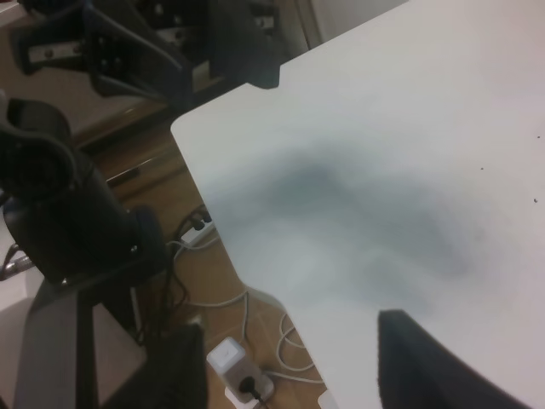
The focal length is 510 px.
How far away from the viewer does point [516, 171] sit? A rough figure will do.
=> 0.49 meters
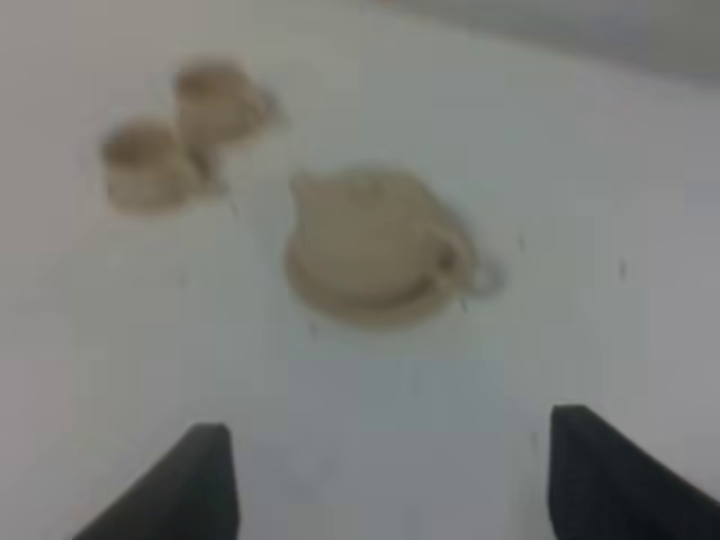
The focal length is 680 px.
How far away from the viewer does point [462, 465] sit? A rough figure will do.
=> 0.32 meters
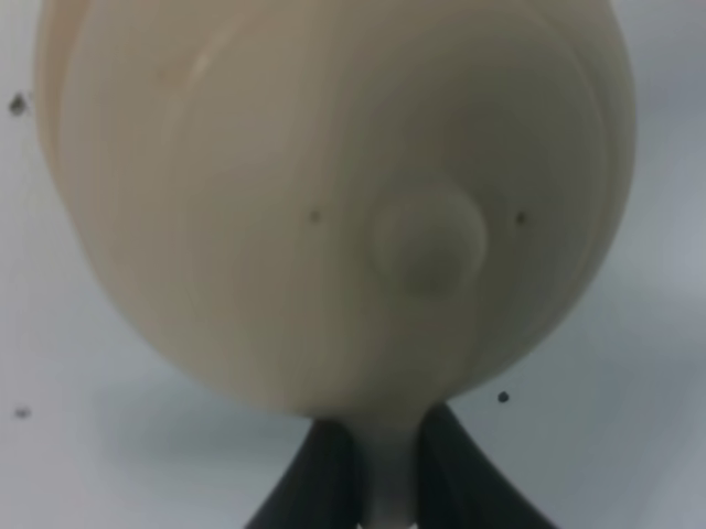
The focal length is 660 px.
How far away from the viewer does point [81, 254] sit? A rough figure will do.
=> 0.14 meters
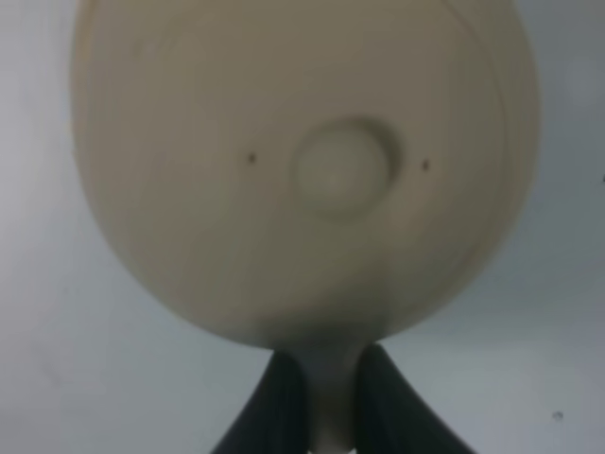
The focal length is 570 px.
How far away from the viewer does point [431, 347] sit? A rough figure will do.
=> 0.19 meters
